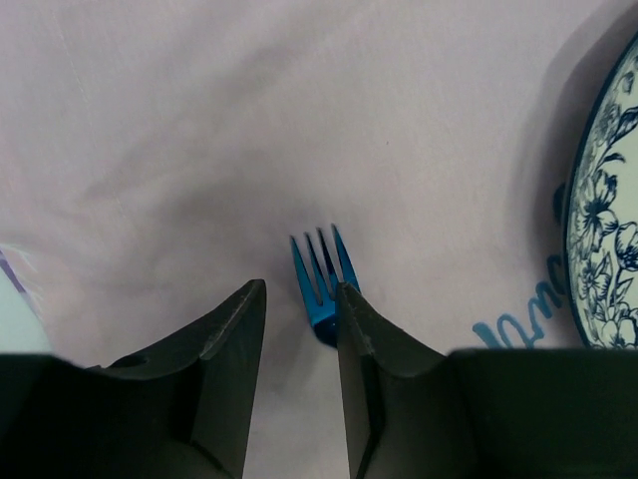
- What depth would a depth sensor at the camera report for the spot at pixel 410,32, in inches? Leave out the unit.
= 5.9
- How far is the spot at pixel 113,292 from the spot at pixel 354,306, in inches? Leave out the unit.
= 3.8
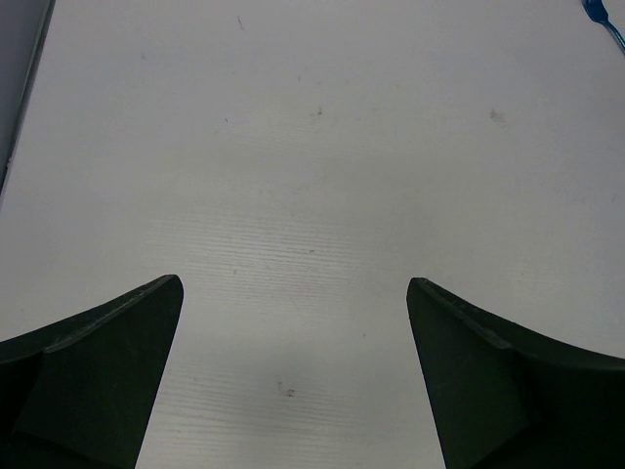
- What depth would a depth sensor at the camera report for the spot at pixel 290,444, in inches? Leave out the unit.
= 12.9
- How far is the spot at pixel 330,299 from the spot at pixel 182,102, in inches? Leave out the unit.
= 9.6
